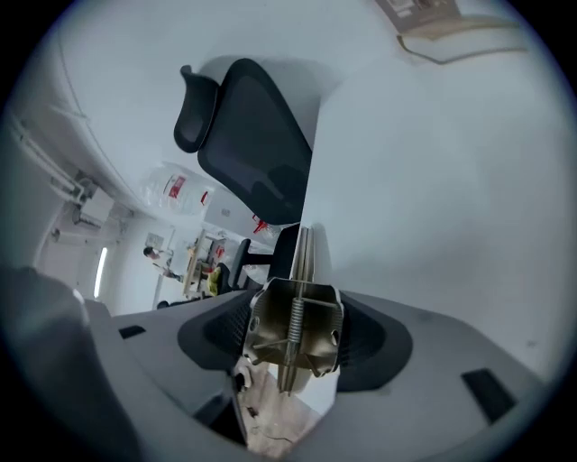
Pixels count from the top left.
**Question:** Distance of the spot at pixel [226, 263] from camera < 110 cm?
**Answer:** no

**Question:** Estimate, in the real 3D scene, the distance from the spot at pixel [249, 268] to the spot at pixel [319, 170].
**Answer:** about 98 cm

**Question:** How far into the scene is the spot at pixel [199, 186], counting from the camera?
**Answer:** about 90 cm

